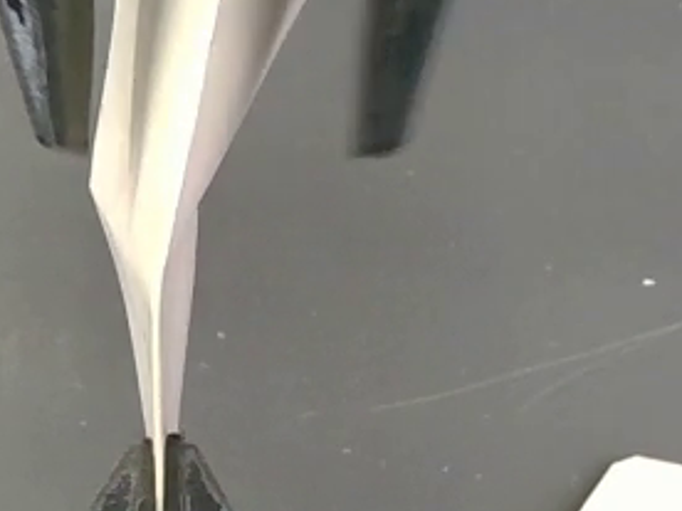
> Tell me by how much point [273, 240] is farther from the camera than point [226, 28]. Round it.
13 inches
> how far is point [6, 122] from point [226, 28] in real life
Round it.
13 inches
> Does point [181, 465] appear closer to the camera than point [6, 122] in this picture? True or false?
true
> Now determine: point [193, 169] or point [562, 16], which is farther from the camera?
point [562, 16]
